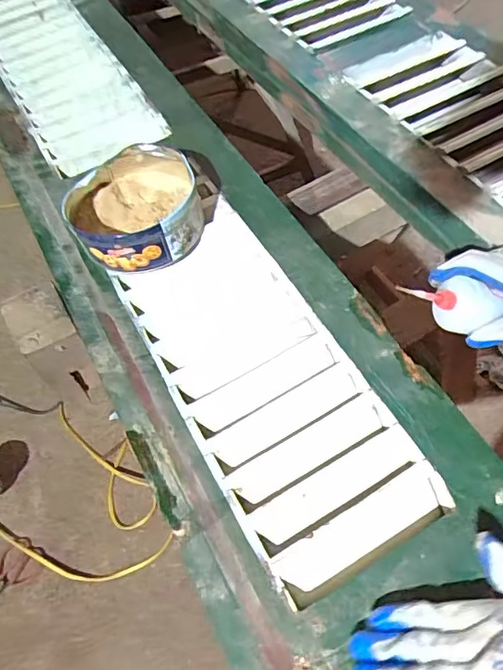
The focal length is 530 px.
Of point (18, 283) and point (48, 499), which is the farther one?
point (18, 283)

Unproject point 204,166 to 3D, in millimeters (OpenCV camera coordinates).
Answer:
(-59, -212, 668)

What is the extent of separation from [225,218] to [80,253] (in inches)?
6.89

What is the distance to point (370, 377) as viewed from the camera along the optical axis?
518mm

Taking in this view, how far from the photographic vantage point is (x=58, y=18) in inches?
34.47

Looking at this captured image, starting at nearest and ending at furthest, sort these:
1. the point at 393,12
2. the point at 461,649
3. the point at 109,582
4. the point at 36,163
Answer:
the point at 461,649
the point at 36,163
the point at 393,12
the point at 109,582

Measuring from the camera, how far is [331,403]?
0.520 metres

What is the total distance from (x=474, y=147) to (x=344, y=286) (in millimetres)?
242

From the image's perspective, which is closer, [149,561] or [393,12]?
[393,12]

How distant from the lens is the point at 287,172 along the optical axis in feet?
5.215

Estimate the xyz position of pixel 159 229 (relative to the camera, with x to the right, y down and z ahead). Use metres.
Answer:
(-0.098, -0.111, 0.561)

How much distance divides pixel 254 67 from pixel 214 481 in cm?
60.9

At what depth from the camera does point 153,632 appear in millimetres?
1027

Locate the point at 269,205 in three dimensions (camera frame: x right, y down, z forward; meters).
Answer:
(0.022, -0.159, 0.648)

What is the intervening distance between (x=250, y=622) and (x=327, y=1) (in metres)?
0.842

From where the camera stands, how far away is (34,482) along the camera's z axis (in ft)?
3.931

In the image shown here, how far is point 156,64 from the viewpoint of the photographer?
76.6 centimetres

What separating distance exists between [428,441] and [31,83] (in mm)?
762

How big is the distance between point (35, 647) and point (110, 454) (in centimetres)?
39.1

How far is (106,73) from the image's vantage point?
803 millimetres

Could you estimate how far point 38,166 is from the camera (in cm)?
70.2

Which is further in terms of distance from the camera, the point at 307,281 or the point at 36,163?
the point at 36,163

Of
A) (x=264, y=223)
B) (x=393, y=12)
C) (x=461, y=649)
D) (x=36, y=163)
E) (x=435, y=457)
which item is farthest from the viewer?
(x=393, y=12)
